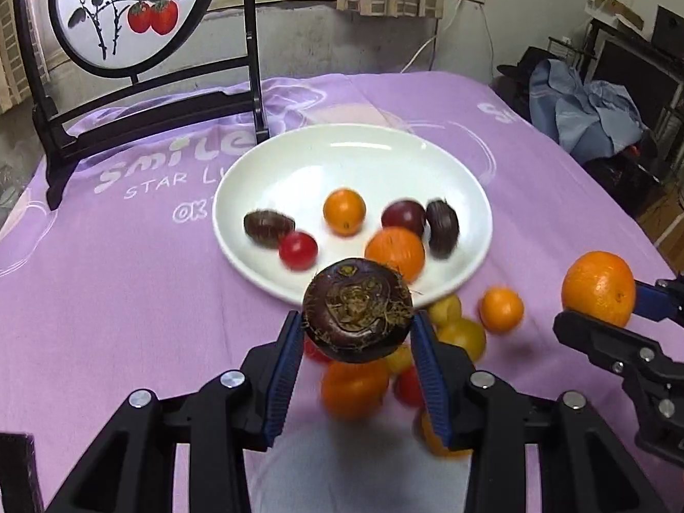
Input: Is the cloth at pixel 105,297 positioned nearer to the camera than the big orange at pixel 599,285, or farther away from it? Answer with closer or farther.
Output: farther
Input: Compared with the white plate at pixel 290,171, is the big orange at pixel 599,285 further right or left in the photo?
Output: right
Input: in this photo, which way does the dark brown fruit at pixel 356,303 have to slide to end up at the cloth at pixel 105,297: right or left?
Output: left
